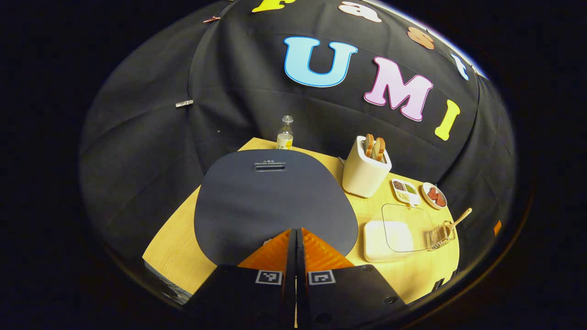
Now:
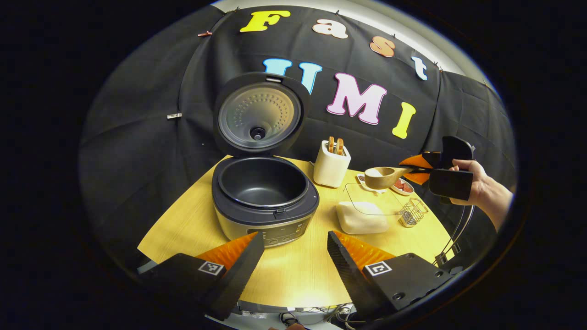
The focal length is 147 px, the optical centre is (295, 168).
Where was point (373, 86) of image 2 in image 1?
[419, 77]
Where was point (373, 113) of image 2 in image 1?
[417, 108]
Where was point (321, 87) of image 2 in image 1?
[357, 71]
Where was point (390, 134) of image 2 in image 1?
[432, 134]
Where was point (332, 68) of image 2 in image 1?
[370, 51]
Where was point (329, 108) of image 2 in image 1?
[367, 96]
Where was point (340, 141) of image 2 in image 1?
[381, 142]
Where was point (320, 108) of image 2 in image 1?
[356, 95]
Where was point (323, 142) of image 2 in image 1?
[359, 139]
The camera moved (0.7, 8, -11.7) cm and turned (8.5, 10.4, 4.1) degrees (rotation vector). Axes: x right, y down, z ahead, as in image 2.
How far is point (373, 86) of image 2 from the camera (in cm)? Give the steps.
Match in image 1: (419, 77)
Lens distortion: too large to triangulate
Depth ≈ 63.8 cm
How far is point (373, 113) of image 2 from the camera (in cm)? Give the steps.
Match in image 1: (417, 108)
Lens distortion: too large to triangulate
Depth ≈ 72.6 cm
